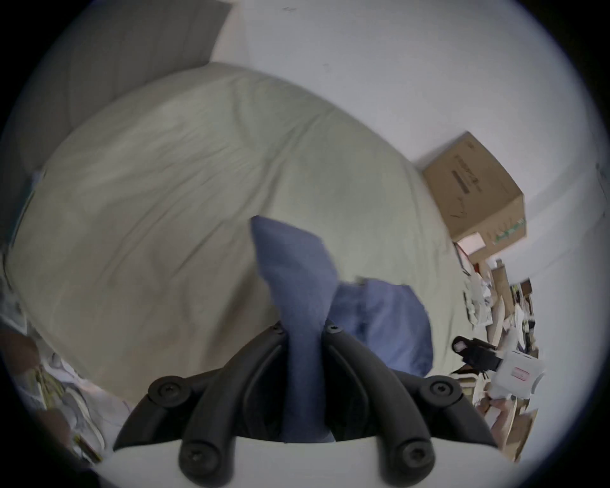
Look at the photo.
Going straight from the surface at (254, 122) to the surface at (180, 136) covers 188 mm.
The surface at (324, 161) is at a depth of 417 mm.
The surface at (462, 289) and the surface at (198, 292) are 923 mm apart.
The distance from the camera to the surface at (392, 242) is 406 mm.
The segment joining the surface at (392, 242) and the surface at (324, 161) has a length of 260 mm.
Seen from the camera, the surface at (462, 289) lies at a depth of 584 mm.
